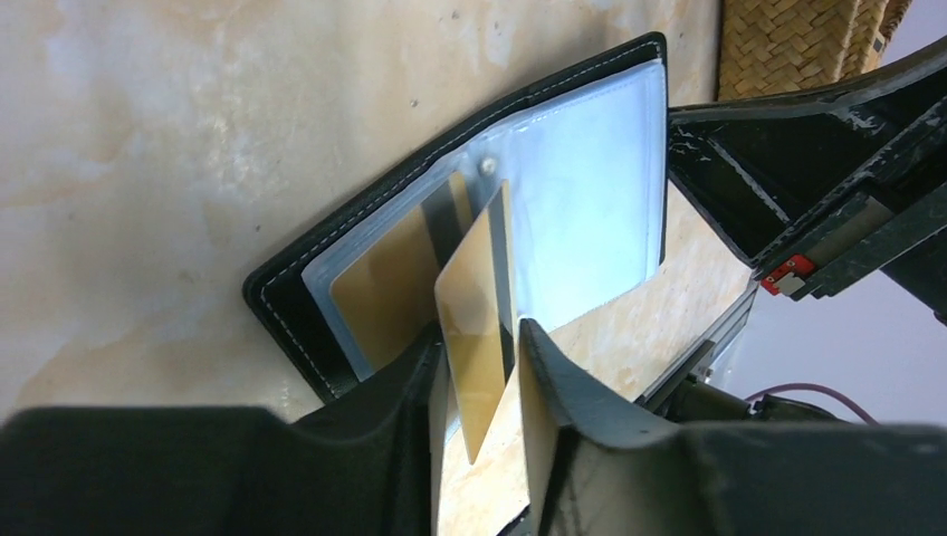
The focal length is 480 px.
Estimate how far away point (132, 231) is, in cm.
8.8
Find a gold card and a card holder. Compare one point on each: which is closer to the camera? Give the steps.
Gold card: pixel (383, 289), depth ≈ 13.2 cm
Card holder: pixel (277, 296), depth ≈ 11.1 cm
Depths: 11.1 < 13.2
Closer: card holder
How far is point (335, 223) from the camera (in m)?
0.118
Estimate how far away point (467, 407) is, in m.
0.148
